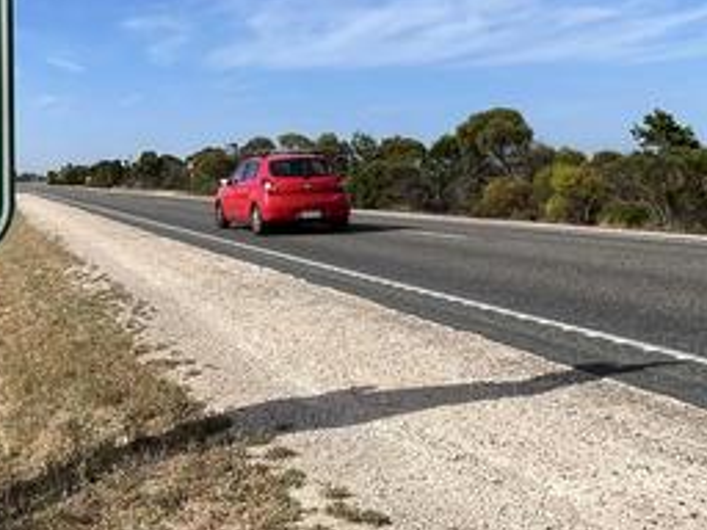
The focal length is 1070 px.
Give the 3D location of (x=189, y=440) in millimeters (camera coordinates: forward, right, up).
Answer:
(5575, -855, -911)

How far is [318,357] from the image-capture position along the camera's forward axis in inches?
318

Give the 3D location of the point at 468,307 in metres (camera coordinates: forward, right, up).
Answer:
(10.87, 1.08, -0.40)

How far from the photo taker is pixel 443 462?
535 centimetres

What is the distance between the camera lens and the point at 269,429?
582 centimetres

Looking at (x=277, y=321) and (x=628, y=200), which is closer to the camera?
(x=277, y=321)

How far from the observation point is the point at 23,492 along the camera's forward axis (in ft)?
15.7

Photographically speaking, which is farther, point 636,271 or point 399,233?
point 399,233

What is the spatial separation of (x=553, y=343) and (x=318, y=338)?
1.81 metres

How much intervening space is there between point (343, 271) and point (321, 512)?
32.5 feet

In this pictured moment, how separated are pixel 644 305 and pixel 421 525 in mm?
6972

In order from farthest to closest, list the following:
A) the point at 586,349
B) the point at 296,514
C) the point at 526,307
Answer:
the point at 526,307
the point at 586,349
the point at 296,514

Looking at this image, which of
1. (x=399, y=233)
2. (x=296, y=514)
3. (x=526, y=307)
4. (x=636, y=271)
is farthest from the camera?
(x=399, y=233)

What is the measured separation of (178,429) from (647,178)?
24.8 m

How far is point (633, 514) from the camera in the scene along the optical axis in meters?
4.64

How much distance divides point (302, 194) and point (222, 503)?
17.8 metres

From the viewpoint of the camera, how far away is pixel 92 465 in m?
5.12

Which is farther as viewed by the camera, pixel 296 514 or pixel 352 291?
pixel 352 291

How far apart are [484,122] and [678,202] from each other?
15.2 meters

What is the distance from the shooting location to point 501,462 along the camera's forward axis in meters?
5.37

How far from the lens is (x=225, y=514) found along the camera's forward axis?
4465 millimetres

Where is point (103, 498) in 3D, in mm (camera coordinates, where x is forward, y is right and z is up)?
(4629, -1086, -1020)

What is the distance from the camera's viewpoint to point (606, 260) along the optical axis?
51.2 feet
